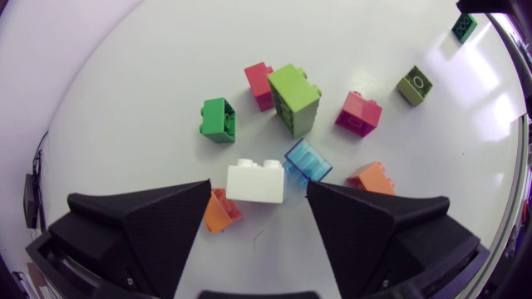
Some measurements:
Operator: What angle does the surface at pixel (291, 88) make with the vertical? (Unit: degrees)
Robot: 89
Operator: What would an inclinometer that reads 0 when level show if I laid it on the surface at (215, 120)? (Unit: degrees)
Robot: 1
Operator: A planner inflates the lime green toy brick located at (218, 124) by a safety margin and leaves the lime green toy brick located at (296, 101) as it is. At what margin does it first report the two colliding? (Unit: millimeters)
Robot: 40
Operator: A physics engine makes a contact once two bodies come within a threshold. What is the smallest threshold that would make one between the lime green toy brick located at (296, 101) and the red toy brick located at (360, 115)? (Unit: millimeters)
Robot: 23
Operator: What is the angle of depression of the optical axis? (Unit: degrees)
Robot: 76
